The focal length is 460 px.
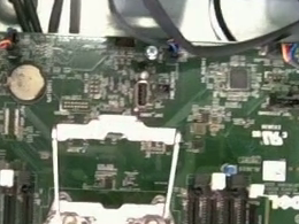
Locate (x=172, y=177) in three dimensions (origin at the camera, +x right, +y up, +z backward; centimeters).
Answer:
(1.3, -3.7, -25.9)

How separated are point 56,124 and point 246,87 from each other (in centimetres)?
11.3

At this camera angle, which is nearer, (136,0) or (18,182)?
(18,182)

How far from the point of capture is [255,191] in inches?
9.75

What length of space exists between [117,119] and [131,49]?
0.041 m

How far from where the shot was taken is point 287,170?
0.272m

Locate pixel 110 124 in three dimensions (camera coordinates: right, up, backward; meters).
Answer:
(-0.022, -0.008, -0.262)

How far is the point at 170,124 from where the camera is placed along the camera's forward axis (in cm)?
26.8

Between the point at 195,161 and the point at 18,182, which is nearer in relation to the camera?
the point at 18,182

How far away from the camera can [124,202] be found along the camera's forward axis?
258mm

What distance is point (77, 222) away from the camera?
249 mm

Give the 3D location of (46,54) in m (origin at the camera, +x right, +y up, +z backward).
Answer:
(-0.060, 0.033, -0.265)

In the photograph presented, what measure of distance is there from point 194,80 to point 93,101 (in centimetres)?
6.0

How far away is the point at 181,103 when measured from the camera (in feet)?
0.886

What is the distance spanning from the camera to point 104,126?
0.261m

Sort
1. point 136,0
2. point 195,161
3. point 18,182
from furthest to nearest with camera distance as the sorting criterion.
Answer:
point 136,0, point 195,161, point 18,182

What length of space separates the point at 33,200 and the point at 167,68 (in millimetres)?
108

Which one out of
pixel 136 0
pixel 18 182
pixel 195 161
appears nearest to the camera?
pixel 18 182

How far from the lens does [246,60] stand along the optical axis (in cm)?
27.8

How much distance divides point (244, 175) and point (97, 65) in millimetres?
107

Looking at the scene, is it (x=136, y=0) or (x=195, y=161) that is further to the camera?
(x=136, y=0)

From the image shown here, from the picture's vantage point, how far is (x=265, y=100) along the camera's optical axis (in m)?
0.276

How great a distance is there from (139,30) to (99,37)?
29mm
